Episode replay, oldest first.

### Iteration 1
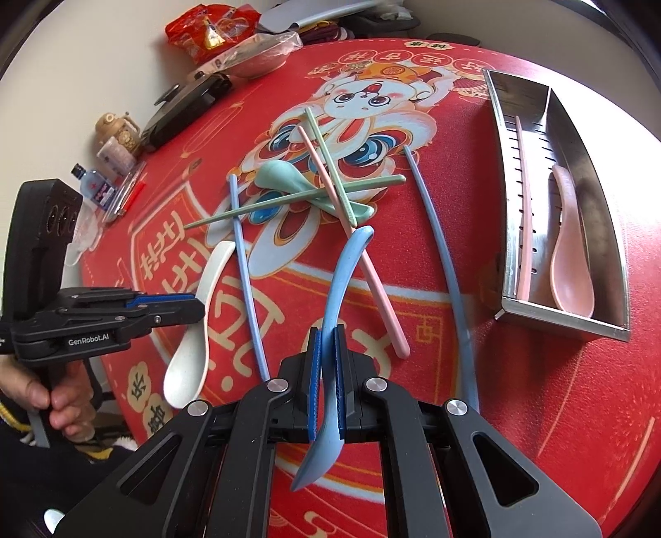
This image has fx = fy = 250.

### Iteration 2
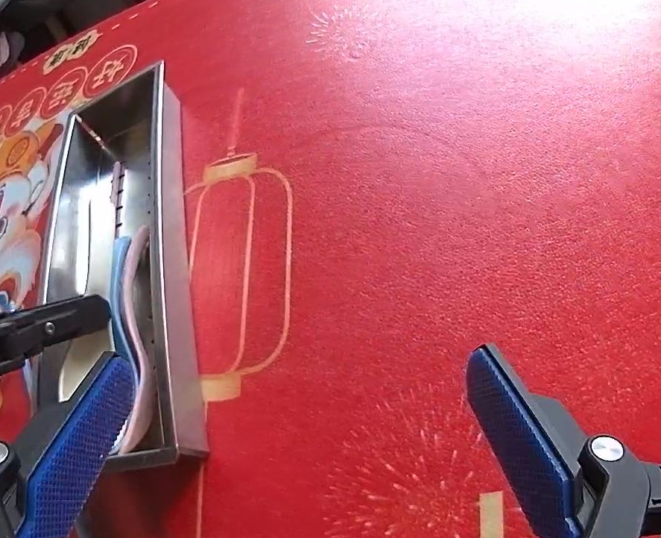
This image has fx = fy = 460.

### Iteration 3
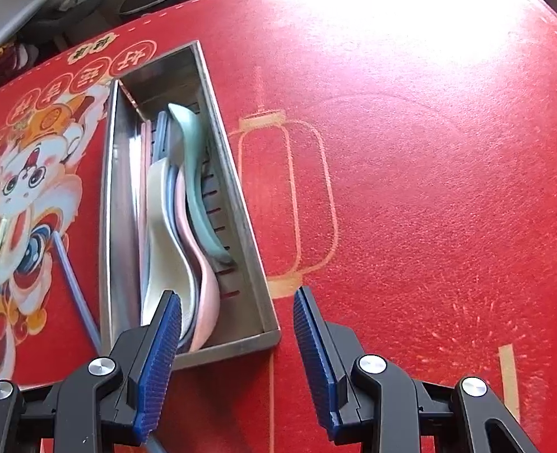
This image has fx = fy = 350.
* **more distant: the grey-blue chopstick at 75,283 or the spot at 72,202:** The spot at 72,202.
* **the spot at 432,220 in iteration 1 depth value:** 16 centimeters.
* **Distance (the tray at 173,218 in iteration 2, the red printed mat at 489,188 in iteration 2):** 18 centimeters.
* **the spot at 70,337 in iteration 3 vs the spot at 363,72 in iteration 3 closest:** The spot at 70,337 in iteration 3.
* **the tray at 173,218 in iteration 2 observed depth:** 25 centimeters.
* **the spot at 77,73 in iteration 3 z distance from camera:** 41 centimeters.
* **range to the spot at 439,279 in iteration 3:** 18 centimeters.
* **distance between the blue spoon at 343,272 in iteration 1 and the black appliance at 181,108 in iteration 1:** 57 centimeters.
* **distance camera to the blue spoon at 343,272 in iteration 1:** 13 centimeters.
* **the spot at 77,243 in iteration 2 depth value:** 28 centimeters.
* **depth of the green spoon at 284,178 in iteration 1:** 21 centimeters.
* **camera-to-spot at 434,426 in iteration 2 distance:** 19 centimeters.
